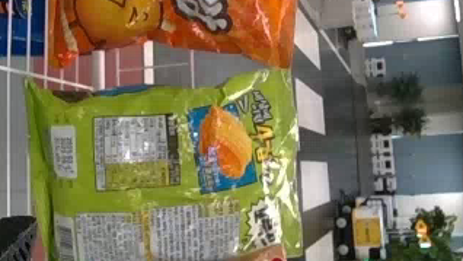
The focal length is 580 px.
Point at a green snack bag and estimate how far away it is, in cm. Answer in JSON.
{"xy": [162, 177], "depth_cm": 44.6}
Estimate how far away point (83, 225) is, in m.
0.441
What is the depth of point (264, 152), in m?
0.472
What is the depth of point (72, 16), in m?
0.478
